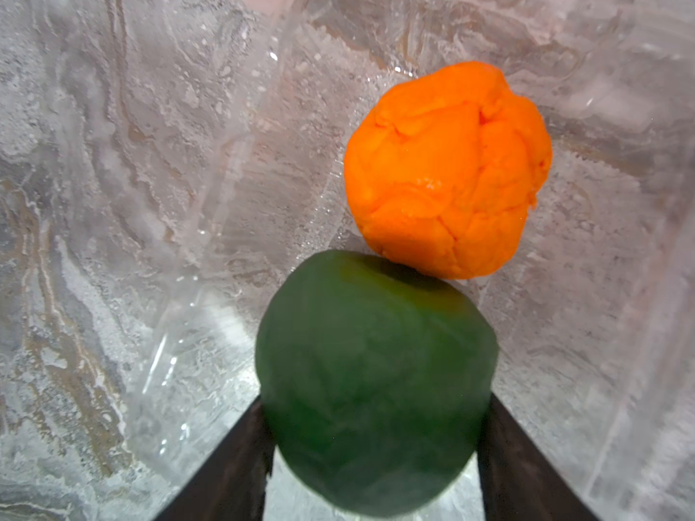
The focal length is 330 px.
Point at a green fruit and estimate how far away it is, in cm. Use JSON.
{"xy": [375, 354], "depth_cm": 7.2}
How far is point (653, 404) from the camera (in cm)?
13.6
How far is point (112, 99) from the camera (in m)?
0.166
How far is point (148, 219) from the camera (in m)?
0.163
